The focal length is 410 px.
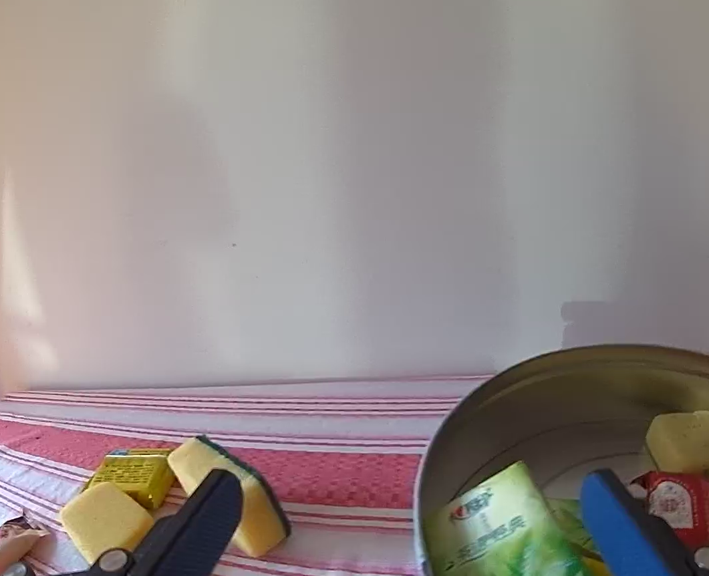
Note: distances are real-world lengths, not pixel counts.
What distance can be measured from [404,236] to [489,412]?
0.539 ft

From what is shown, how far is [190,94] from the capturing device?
1.048 ft

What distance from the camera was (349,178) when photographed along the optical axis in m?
0.321

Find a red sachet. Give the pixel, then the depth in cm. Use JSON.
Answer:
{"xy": [683, 501], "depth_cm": 13.5}

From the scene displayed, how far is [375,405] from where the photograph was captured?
31.9 cm

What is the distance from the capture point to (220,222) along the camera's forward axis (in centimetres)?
35.0

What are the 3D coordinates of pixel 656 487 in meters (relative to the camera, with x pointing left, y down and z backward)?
(-0.155, 0.098, -0.151)

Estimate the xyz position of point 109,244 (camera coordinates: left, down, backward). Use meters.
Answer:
(0.257, -0.055, -0.377)

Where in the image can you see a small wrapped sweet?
(8,544)

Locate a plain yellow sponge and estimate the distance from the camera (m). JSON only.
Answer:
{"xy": [105, 521], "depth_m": 0.179}

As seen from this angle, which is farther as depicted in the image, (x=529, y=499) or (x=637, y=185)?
(x=637, y=185)

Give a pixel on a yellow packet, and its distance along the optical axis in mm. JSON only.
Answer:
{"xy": [131, 478], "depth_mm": 236}

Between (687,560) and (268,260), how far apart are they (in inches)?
13.55

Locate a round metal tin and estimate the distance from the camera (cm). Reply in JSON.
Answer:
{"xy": [623, 367], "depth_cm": 22.1}

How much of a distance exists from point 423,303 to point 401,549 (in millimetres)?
204

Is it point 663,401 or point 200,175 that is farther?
point 200,175

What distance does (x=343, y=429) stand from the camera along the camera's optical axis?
0.294 meters

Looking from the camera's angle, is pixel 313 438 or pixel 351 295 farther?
pixel 351 295

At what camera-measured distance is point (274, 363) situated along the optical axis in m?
0.383

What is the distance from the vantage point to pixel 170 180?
346 mm

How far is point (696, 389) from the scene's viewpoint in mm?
200

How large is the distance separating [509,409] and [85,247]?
0.438 m

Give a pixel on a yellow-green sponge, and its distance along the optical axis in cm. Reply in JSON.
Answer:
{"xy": [260, 518], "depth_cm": 17.3}
